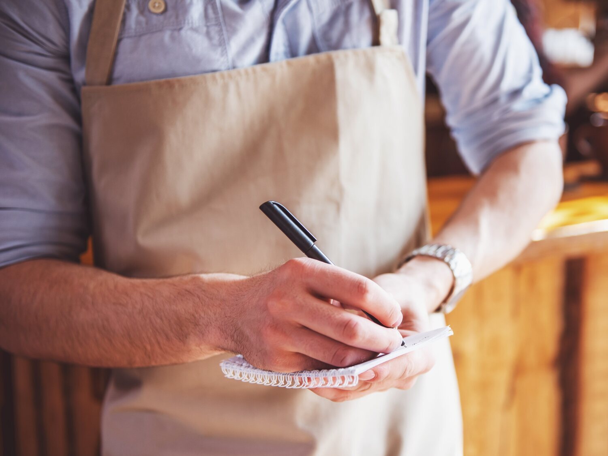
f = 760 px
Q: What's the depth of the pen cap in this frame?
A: 21.7 inches
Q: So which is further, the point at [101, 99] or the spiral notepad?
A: the point at [101, 99]
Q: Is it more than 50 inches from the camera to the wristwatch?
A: no
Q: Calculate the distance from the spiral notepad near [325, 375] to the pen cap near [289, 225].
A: 4.4 inches
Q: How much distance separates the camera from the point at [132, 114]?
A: 24.9 inches
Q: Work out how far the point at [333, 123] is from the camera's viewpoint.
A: 25.9 inches
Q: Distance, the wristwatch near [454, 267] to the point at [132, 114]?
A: 12.4 inches
